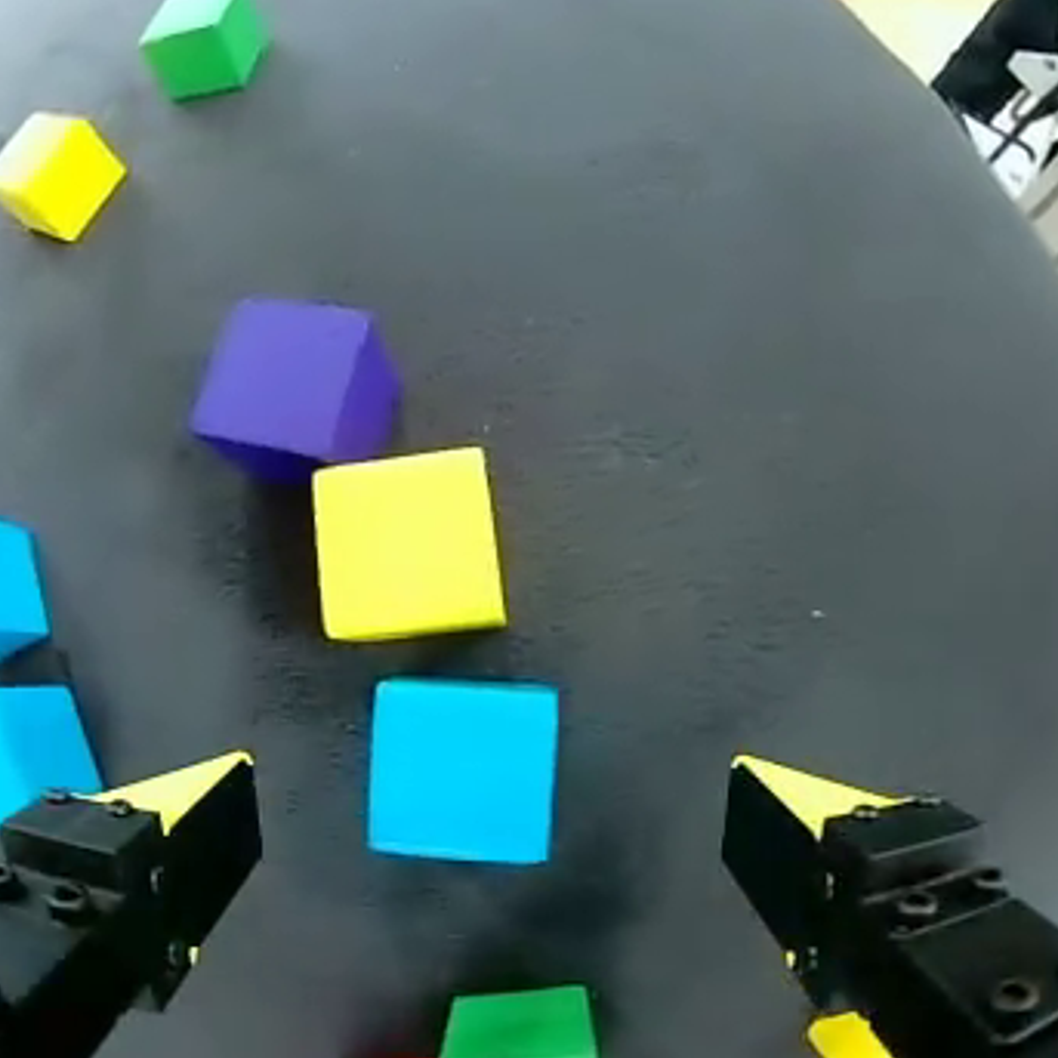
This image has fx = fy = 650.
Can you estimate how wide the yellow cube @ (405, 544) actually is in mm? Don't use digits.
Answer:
Thirty-one millimetres
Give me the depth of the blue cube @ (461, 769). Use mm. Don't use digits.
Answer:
One hundred three millimetres
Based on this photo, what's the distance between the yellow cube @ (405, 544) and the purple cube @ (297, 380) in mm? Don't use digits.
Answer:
Thirty-seven millimetres
